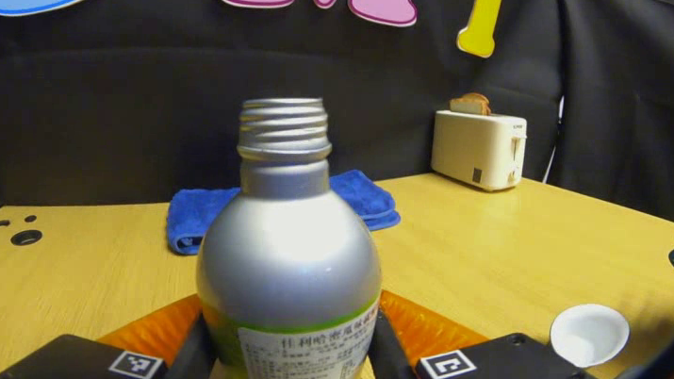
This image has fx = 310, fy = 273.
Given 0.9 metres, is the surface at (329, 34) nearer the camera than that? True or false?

true

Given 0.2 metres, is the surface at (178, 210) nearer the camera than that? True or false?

false

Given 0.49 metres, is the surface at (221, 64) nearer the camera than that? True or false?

true

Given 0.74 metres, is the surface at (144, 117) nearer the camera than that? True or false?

true

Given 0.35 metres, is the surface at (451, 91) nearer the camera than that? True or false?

false

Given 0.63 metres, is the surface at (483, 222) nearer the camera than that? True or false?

true

